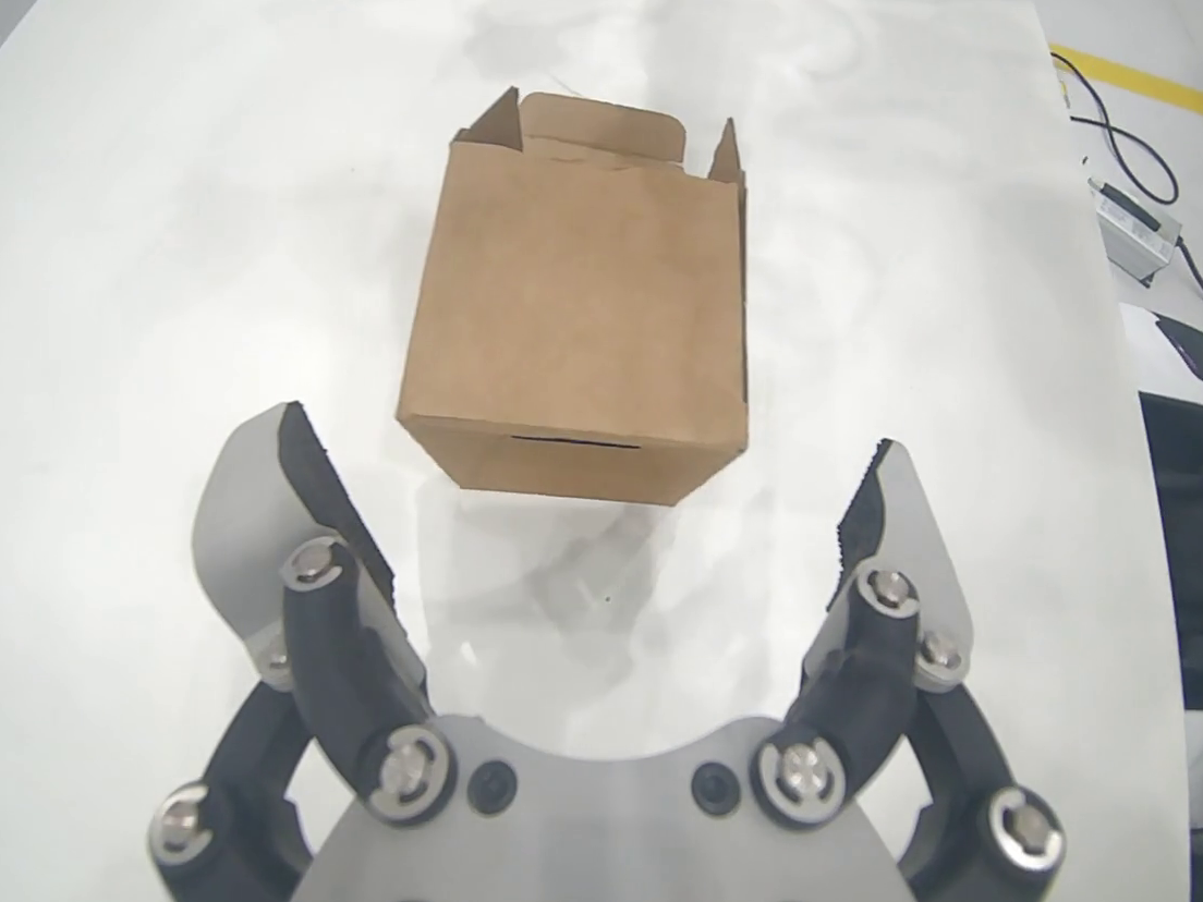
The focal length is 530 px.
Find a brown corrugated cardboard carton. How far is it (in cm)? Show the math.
Position in the image: (578, 353)
Endpoints: (423, 278), (743, 326)
Size in pixels = sqrt((743 - 423)**2 + (326 - 278)**2) = 324 px
Actual size ~ 7.9 cm
Depth = focal length * actual size / size in pixels = 530 * 7.9 / 324 = 12.9 cm
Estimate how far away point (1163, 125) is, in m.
1.163
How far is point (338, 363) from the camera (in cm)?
20.0
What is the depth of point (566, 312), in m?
0.127
